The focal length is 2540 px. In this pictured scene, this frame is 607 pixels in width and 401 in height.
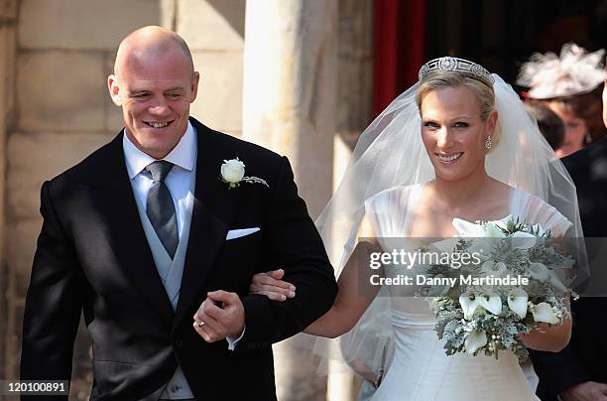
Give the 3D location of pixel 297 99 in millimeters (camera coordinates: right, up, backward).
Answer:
(-32, 505, -12742)

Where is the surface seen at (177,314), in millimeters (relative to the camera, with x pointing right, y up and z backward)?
(-390, -350, -7832)

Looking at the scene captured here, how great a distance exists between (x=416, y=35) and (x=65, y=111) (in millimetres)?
2387

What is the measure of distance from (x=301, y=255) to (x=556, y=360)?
1.58 m

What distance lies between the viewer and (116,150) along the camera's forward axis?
8.28 meters

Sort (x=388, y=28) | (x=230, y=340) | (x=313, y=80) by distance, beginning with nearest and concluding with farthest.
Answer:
(x=230, y=340)
(x=313, y=80)
(x=388, y=28)

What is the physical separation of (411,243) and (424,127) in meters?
0.41

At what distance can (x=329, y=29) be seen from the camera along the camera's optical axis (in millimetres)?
13070

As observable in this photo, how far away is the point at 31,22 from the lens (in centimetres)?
1499

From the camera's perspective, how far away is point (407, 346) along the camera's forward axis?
8.86 meters

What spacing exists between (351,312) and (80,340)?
20.5ft

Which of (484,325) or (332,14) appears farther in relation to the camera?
(332,14)

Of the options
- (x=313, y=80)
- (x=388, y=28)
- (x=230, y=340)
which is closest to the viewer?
(x=230, y=340)

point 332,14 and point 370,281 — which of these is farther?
point 332,14

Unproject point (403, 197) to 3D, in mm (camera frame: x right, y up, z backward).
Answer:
(356, 12, -9078)

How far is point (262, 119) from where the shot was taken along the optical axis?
12.7 metres

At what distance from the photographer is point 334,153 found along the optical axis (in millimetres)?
14805

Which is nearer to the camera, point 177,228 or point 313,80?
point 177,228

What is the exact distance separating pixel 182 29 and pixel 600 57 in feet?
10.5

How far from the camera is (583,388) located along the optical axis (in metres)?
9.30

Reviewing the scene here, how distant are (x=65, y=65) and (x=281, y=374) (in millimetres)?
3359

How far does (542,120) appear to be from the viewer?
14.2 metres

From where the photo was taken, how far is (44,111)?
15008mm
